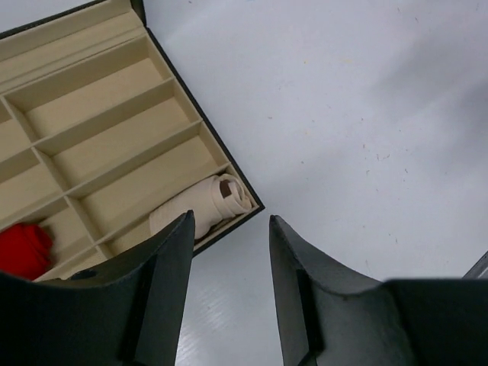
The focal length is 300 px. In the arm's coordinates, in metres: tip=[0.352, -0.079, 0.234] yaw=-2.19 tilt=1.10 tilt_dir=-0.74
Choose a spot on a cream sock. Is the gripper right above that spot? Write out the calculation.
Cream sock: at (212, 206)
Where the gripper would land: (200, 233)
Gap right in the image ≈ 0.009 m
Gap up in the image ≈ 0.027 m
Image right, in the arm's axes = (cos(yaw), sin(yaw)) = (cos(-2.19), sin(-2.19)) = (-0.580, -0.814)
Image up, in the arm's axes = (-sin(yaw), cos(yaw)) = (0.814, -0.580)
Move = gap right × image right + gap up × image up = 0.009 × (-0.580, -0.814) + 0.027 × (0.814, -0.580) = (0.017, -0.023) m
New position = tip + move = (0.352, -0.079) + (0.017, -0.023) = (0.369, -0.102) m
Distance to move = √(0.017² + (-0.023)²) = 0.029 m
Lined up (within 0.02 m)? 0.029 ≥ 0.02, so no
